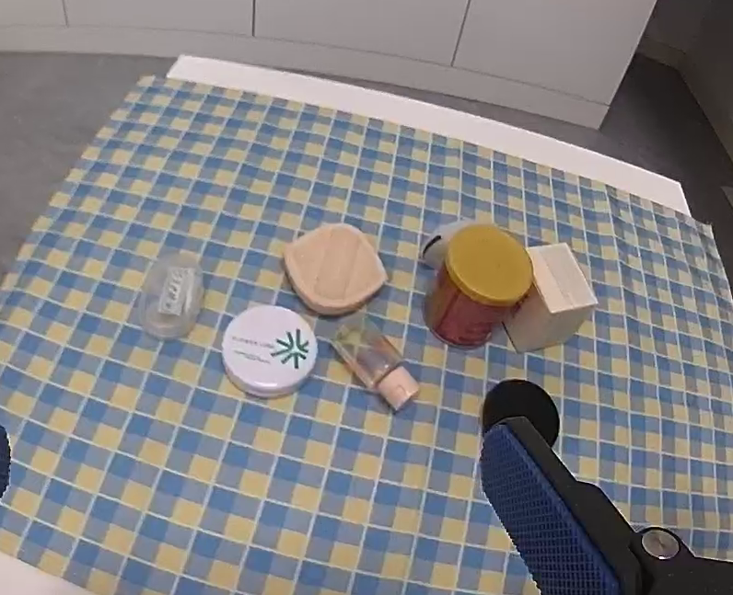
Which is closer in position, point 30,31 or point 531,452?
point 531,452

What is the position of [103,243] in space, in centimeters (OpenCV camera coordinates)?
(-18.1, -3.7, 36.0)

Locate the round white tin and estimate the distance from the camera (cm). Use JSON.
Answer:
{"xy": [270, 350], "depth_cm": 32.5}

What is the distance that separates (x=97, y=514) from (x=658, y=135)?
1.66 m

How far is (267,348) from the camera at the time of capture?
1.067 feet

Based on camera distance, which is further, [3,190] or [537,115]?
[537,115]

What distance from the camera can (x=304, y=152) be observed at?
447 mm

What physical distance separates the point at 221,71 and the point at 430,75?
2.890 feet

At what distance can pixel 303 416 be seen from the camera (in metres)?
0.32

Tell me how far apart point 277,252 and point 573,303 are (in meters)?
0.20

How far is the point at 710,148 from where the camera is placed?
1.49m

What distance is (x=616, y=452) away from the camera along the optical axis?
349 millimetres

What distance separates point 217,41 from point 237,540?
119.8cm

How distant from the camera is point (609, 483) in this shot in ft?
1.10

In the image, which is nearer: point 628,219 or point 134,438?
point 134,438

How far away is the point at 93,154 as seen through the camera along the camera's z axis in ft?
1.33

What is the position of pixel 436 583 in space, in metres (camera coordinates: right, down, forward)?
(0.046, 0.157, 0.284)

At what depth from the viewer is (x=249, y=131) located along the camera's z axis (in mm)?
450
